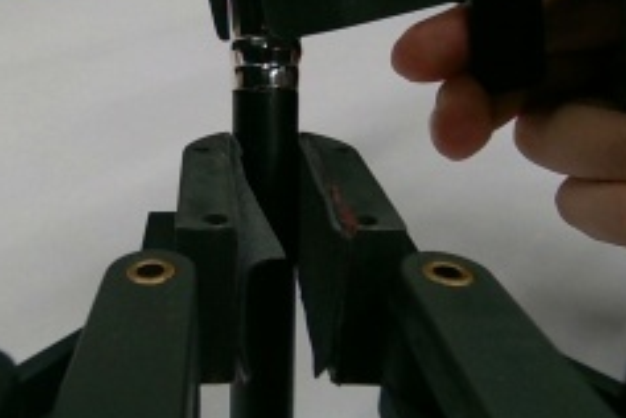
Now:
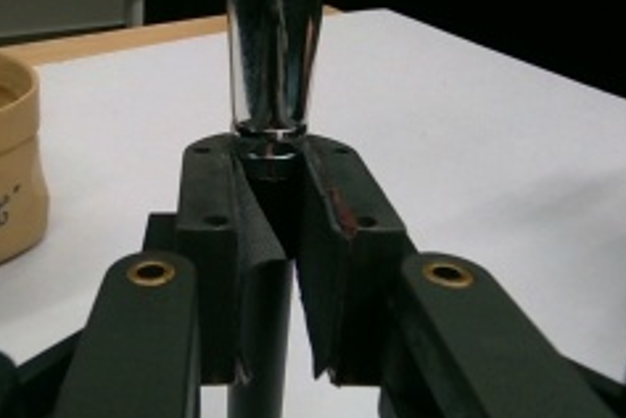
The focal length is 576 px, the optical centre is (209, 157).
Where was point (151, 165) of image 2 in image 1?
out of view
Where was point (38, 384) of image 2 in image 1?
on the gripper
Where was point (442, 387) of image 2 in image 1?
on the gripper
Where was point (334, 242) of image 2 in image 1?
on the gripper
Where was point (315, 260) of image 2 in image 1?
on the gripper
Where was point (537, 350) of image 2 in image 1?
on the gripper
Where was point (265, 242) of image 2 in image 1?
on the gripper
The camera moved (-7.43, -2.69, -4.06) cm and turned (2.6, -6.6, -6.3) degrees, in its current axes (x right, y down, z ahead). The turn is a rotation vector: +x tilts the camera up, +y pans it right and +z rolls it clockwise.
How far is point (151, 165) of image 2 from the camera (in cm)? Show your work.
In image 1: out of view, so can't triangulate
Depth ≈ 33.3 cm
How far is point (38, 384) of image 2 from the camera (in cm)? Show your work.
In image 1: it moves with the camera, so can't triangulate
Depth ≈ 6.3 cm
